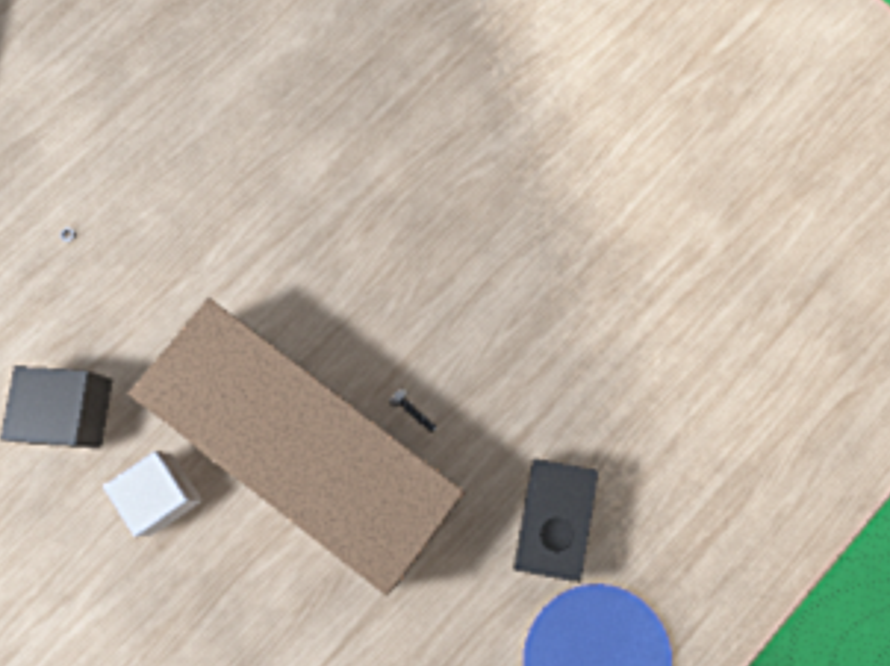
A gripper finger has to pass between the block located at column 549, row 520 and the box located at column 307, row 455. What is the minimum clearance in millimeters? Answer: 43 mm
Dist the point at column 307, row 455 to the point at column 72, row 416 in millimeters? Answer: 165 mm
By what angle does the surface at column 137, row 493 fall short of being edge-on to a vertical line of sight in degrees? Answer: 90°
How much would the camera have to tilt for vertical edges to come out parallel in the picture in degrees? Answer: 81°
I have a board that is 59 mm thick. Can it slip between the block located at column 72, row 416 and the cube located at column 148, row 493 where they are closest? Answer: no
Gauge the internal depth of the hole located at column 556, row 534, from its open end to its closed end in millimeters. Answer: 10 mm
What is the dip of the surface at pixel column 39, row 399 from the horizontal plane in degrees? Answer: 0°
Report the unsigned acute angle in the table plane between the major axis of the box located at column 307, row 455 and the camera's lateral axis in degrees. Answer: 37°
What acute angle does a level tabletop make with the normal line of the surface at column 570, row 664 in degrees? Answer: 90°
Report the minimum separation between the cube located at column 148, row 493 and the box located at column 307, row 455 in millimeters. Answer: 21 mm
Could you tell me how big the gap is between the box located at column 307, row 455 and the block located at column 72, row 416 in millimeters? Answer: 35 mm
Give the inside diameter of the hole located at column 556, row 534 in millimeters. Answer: 23 mm
